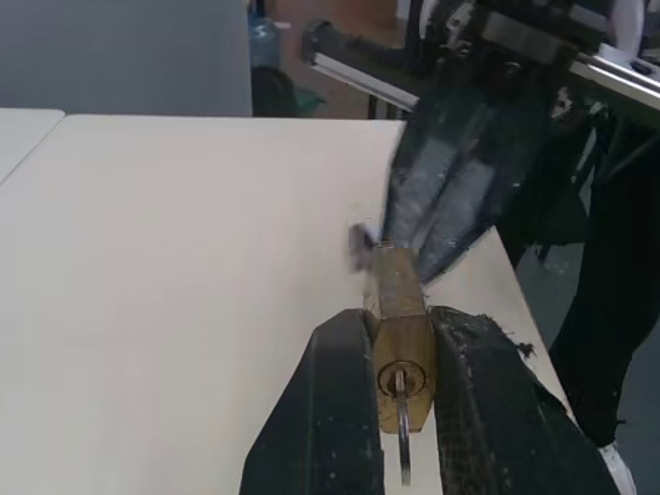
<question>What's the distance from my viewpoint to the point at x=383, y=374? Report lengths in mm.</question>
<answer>Approximately 95 mm</answer>
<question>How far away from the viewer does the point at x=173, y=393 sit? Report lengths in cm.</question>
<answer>Approximately 28.7 cm</answer>
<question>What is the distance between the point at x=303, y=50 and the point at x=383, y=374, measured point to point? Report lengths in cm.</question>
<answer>Approximately 12.8 cm</answer>
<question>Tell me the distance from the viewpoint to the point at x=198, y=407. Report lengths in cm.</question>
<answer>Approximately 28.1 cm</answer>
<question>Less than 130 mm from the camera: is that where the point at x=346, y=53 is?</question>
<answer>No</answer>
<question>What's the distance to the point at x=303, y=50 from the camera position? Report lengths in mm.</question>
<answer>Approximately 190 mm</answer>
